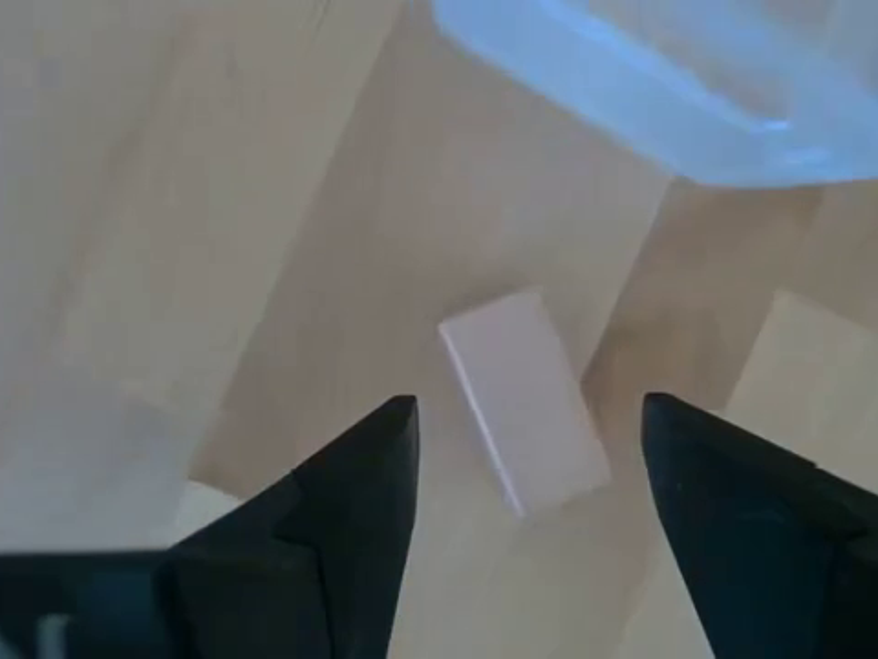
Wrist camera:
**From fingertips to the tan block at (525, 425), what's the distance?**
6.9 cm.

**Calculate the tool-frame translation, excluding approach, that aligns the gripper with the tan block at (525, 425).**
Right 0.5 cm and down 3.4 cm.

